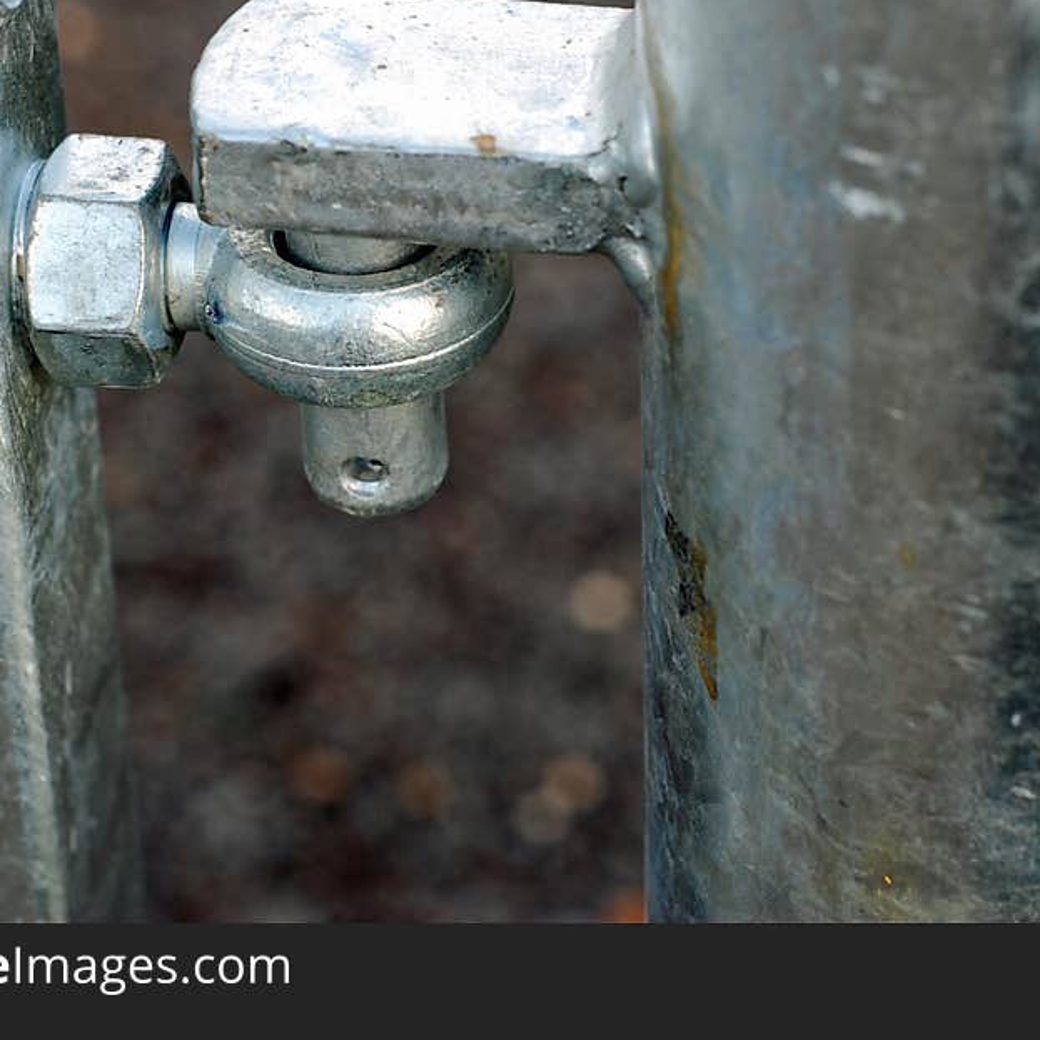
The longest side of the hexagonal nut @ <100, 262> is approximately 3 cm.
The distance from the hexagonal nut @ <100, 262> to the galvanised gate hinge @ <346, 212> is 5 cm.
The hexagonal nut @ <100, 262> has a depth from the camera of 49 cm.
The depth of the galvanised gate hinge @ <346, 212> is 46 cm.
